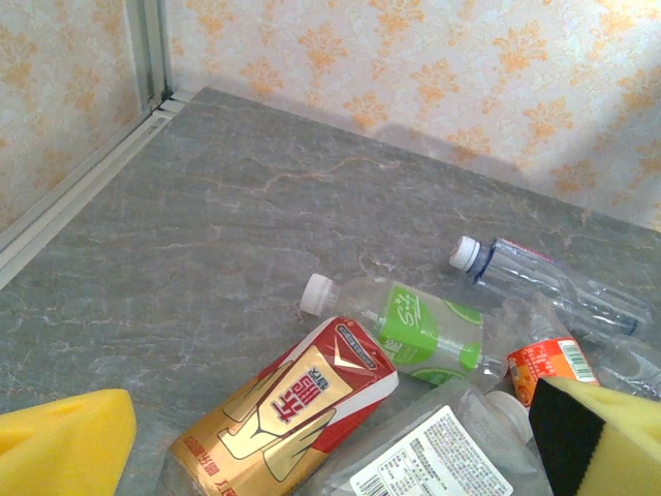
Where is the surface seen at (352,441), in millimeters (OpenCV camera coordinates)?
(19, 137, 287)

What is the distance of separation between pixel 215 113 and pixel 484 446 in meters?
0.467

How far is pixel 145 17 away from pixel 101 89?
0.102 m

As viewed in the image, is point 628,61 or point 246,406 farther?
point 628,61

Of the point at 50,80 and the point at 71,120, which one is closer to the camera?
the point at 50,80

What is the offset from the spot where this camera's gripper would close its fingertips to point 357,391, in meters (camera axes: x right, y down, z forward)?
(0.019, 0.053, 0.158)

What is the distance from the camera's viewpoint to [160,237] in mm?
375

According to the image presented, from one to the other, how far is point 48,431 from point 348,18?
492 millimetres

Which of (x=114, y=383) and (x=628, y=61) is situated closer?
(x=114, y=383)

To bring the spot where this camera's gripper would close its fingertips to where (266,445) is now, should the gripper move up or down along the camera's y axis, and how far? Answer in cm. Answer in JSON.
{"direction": "down", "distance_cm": 7.2}

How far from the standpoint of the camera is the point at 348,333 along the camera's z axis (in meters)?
0.273

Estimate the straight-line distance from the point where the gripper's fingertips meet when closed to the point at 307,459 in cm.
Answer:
15.9

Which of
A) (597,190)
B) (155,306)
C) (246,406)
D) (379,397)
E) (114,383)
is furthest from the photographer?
(597,190)

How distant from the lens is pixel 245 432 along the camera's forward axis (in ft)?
0.723

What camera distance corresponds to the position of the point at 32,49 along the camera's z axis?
36.9 cm

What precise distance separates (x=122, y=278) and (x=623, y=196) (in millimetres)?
601

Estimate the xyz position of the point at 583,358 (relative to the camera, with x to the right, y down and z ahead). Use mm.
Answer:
(200, 85, 313)

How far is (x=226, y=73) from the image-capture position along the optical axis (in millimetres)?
540

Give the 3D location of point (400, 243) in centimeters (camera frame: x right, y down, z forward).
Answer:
(8.0, -0.6, 43.4)

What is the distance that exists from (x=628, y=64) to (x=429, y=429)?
1.432 ft

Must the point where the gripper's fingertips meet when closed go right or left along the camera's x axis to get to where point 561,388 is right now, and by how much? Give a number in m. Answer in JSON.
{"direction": "right", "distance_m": 0.046}

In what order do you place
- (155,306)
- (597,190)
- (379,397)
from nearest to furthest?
(379,397), (155,306), (597,190)

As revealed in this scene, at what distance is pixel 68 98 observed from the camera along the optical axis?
0.430m

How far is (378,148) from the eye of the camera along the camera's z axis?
0.544 meters

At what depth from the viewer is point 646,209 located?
534 millimetres

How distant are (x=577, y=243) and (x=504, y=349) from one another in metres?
0.268

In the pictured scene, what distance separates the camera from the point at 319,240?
0.414 meters
